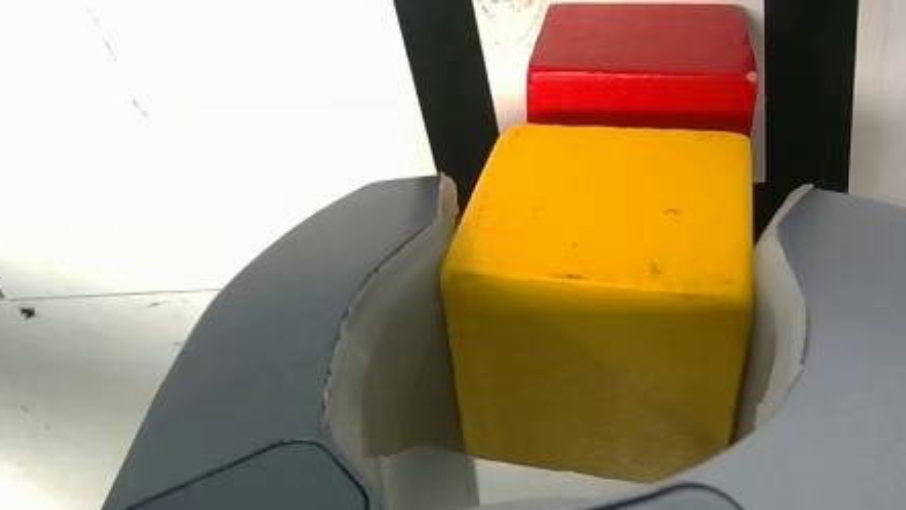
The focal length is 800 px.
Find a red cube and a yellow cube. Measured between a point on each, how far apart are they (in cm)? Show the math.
Red cube: pixel (611, 64), depth ≈ 14.4 cm
Yellow cube: pixel (597, 277), depth ≈ 10.3 cm
Difference across the image ≈ 3.9 cm
Depth difference = 14.4 - 10.3 = 4.1 cm
Distance = √(difference across the image² + depth difference²) = √(3.9² + 4.1²) = 5.7 cm
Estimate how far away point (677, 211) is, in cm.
11.1
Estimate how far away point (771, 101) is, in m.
0.178
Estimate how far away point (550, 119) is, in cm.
14.6
